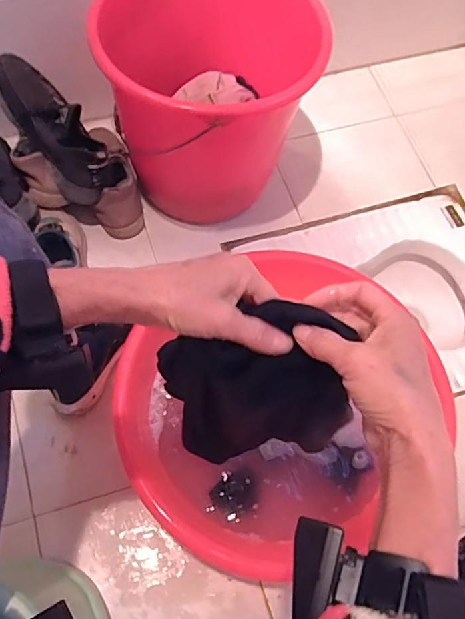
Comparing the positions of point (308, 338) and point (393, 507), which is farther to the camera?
point (308, 338)

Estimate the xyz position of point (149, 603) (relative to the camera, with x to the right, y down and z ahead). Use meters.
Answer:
(-0.123, 0.435, 0.684)

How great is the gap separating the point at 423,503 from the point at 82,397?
62.4 centimetres

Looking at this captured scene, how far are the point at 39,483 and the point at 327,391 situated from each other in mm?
566

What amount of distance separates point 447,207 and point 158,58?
672 mm

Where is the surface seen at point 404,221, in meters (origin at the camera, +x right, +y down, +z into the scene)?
(0.363, -0.181, 1.102)

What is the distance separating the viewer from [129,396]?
67.7 centimetres

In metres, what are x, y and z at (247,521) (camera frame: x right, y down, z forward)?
(0.021, 0.314, 0.701)

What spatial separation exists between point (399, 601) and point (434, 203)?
1.018m

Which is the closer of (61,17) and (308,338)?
(308,338)

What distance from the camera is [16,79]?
90.3 cm

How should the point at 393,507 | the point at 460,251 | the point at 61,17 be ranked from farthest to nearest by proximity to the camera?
the point at 460,251
the point at 61,17
the point at 393,507

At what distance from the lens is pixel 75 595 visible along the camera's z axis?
25.18 inches

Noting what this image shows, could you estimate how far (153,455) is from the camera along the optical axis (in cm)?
69.7

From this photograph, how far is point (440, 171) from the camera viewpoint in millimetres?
1156

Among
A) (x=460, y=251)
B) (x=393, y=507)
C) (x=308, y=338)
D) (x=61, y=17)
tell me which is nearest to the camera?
(x=393, y=507)

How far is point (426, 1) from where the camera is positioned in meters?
1.215

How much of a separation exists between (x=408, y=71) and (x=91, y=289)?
1186mm

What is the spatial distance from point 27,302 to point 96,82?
0.886 metres

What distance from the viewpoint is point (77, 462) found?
30.85 inches

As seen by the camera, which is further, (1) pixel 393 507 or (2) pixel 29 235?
(2) pixel 29 235

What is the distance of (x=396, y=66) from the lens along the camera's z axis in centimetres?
125.4

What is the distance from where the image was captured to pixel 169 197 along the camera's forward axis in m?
0.932
